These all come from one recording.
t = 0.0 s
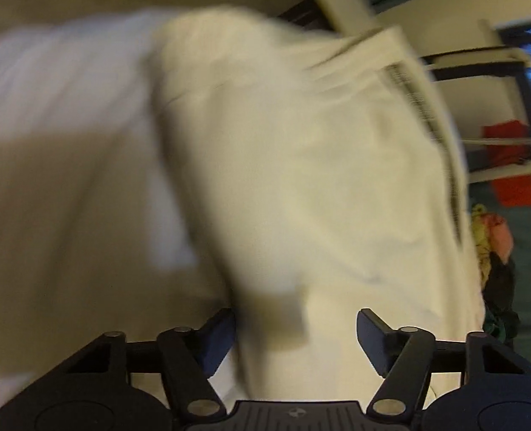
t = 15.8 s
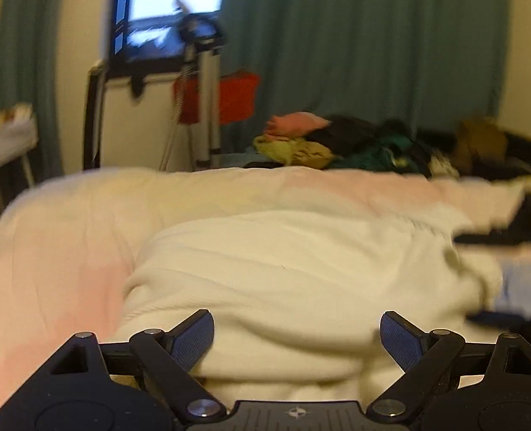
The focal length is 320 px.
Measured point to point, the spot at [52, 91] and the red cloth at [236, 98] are 122.0 cm apart.
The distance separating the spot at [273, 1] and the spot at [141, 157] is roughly 108.6 cm.
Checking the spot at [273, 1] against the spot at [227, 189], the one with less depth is the spot at [227, 189].
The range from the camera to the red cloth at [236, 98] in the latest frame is 118.9 cm.
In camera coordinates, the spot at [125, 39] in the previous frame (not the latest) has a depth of 17.4 cm.
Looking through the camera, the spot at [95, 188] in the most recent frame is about 53.5 cm away.
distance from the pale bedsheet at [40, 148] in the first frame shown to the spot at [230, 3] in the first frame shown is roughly 136.7 cm
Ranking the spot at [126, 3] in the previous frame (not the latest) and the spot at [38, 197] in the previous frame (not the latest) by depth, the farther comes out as the spot at [126, 3] in the previous frame (not the latest).
